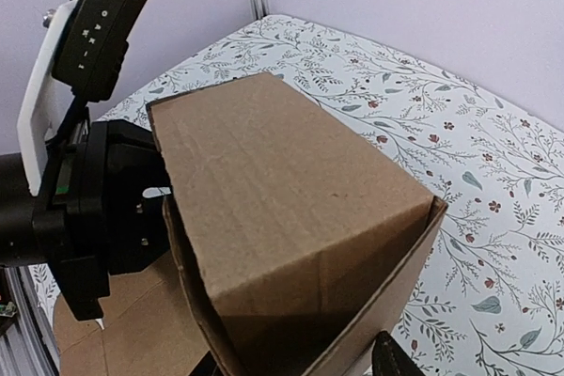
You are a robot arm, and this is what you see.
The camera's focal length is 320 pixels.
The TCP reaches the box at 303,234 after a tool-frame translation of 0.000 meters left, 0.043 meters up and 0.002 meters forward.
